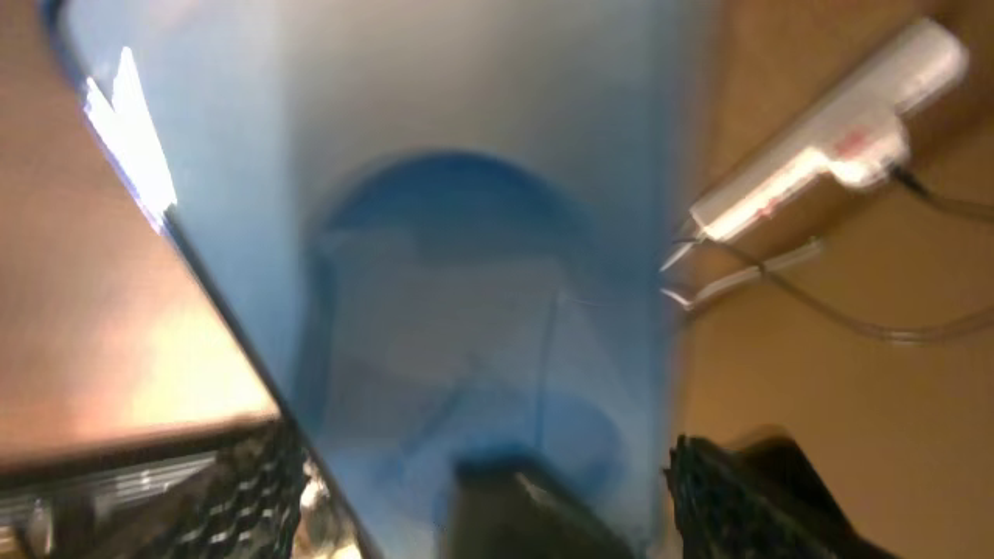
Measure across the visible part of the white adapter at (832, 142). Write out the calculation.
Physical span ≈ 7.3 cm
Endpoints: (808, 112), (869, 186)
Span in pixels = √((869 − 808)² + (186 − 112)²) = 96 px
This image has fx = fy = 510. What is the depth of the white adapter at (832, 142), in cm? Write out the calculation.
Distance from the camera = focal length × physical span ÷ span in pixels = 510 × 7.3 ÷ 96 = 38.8 cm
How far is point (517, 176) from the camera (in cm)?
28.6
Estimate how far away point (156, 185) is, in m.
0.197
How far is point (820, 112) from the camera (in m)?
0.385
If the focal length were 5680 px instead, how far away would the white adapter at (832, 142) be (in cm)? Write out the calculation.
Distance from the camera = focal length × physical span ÷ span in pixels = 5680 × 7.3 ÷ 96 = 431.9 cm
